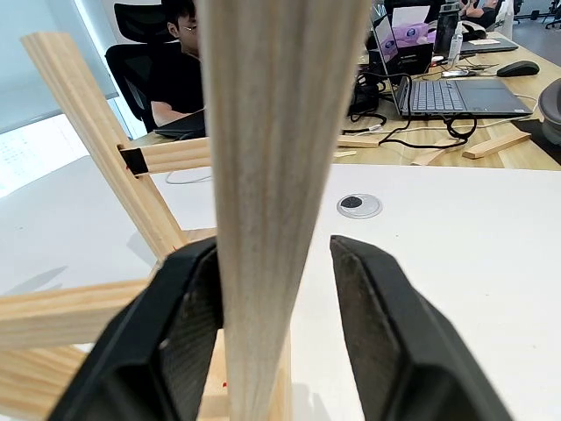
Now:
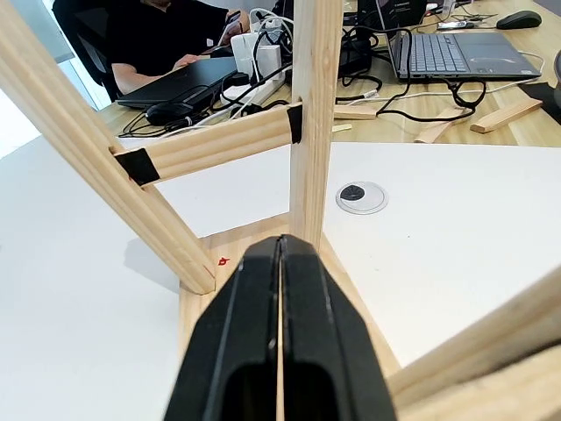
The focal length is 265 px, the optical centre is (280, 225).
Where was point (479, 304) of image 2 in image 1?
[454, 289]
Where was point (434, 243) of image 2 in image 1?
[419, 242]
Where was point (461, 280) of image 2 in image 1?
[440, 270]
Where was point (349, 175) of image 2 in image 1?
[350, 189]
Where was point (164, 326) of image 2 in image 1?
hidden
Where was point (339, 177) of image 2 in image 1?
[341, 190]
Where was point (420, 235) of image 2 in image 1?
[407, 235]
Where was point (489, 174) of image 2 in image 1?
[474, 190]
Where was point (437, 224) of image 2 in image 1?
[424, 228]
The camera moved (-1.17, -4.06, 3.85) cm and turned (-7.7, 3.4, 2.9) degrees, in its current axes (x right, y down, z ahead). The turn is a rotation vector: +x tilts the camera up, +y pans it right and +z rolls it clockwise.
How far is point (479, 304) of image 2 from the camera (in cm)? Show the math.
Same point in image 1: (454, 289)
Lens distortion: small
Without the rotation = (454, 289) rotated by (7.7, -3.4, -2.9) degrees = (431, 243)
Parallax in y = 243 - 304 = -61 px
Pixels from centre = 243 - 225 = 18 px
Depth = (focal length * move down - pixels from centre * move ahead) / parallax = (265 * (-4.06) - 18 * 3.85) / (-61) = (-1075.9 - 69.3) / (-61) = -1145.2 / (-61) = 18.8 cm
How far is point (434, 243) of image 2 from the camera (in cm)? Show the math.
Same point in image 1: (419, 242)
Lens distortion: small
Without the rotation = (419, 242) rotated by (7.7, -3.4, -2.9) degrees = (400, 200)
Parallax in y = 200 - 243 = -43 px
Pixels from centre = 200 - 225 = -25 px
Depth = (focal length * move down - pixels from centre * move ahead) / parallax = (265 * (-4.06) - (-25) * 3.85) / (-43) = (-1075.9 - (-96.25)) / (-43) = -979.65 / (-43) = 22.8 cm
